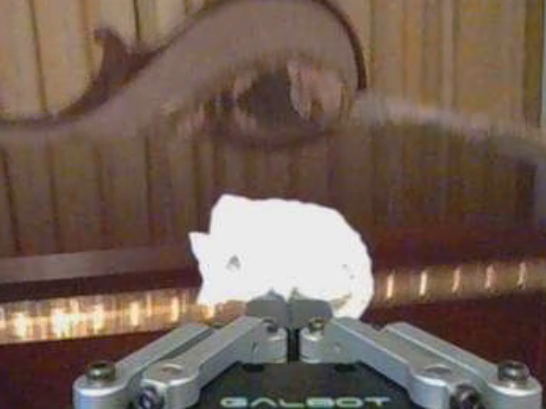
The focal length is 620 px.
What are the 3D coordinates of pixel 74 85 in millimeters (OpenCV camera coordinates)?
(-778, -467, 2365)

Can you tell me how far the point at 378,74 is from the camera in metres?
2.562

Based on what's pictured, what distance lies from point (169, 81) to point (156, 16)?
61.7 centimetres

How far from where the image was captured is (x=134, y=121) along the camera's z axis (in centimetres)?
183.1

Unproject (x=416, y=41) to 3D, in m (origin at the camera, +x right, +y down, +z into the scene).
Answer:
(0.596, -0.682, 2.548)

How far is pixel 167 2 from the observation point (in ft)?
7.599

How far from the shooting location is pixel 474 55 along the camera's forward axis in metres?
2.590

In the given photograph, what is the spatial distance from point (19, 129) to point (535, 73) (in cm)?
209.1

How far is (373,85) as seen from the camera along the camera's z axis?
2571 mm

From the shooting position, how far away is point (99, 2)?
226.8 cm

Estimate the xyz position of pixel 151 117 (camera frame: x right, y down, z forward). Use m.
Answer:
(-0.340, -0.246, 1.705)

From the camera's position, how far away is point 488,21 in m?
2.561

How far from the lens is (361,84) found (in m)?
1.970

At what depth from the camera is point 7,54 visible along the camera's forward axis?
2.285 metres

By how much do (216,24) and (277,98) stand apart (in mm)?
372

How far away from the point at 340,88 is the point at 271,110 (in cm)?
21.3
